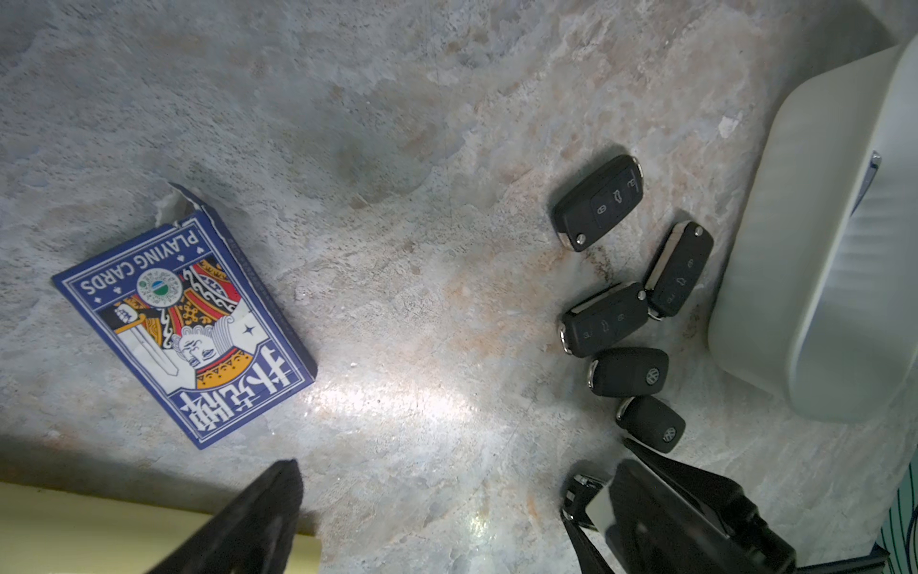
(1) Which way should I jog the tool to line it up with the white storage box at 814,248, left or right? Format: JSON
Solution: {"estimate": "right"}
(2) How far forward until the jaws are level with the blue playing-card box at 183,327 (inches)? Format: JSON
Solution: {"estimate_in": 2.1}
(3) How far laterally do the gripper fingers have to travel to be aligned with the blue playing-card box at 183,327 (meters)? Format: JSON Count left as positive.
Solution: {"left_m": 0.116}
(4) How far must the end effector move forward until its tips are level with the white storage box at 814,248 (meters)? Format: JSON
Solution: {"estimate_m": 0.130}
